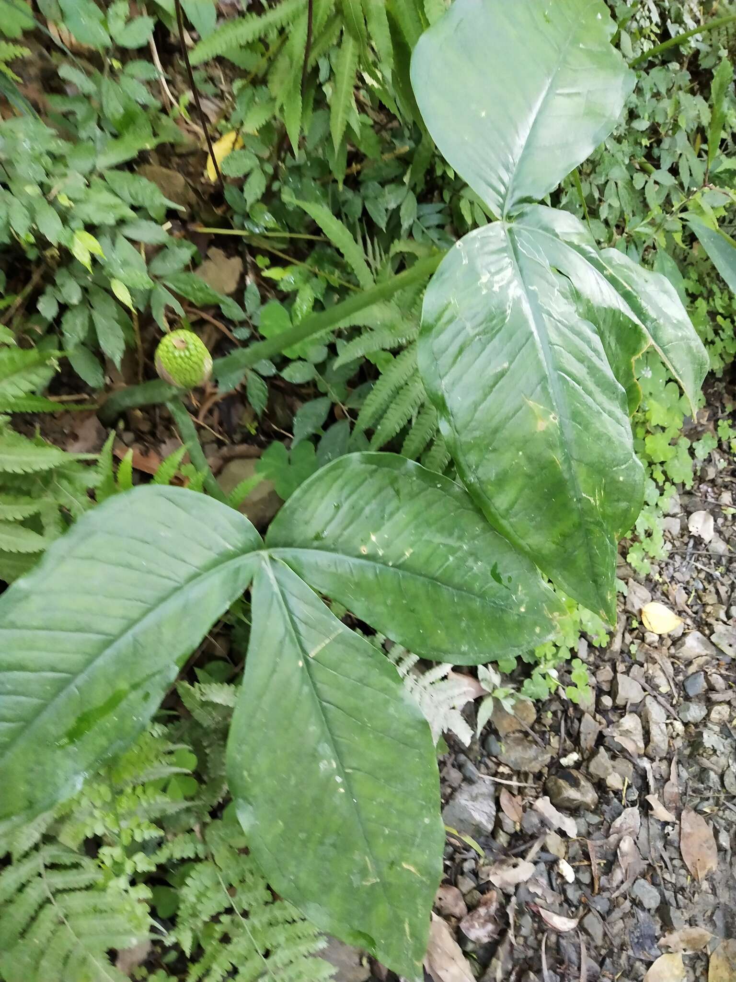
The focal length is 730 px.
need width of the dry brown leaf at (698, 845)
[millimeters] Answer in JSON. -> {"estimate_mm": 29}
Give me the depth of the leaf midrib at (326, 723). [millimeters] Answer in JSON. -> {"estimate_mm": 316}
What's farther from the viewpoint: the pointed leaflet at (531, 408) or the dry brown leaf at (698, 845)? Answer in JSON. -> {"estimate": "dry brown leaf"}
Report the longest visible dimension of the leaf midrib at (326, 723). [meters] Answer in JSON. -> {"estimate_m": 0.179}
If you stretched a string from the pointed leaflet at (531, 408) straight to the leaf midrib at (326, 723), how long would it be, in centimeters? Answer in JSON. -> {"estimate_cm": 16.2}
